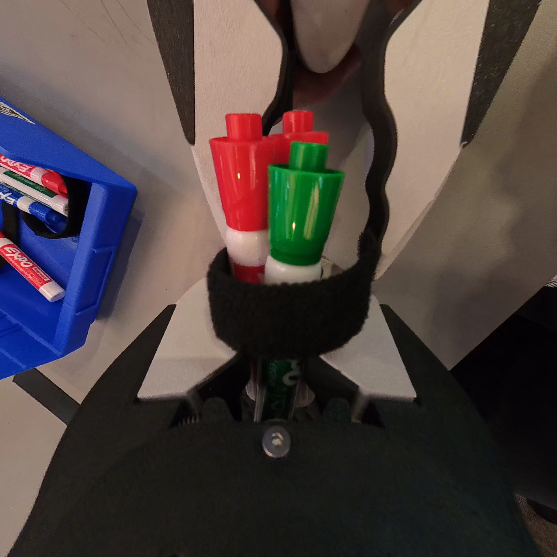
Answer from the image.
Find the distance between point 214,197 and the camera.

Approximately 8.8 cm.

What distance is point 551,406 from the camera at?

Maybe 24.2 cm.

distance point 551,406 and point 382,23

About 38.1 cm apart.

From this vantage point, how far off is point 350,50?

It's roughly 11.3 cm from the lens.

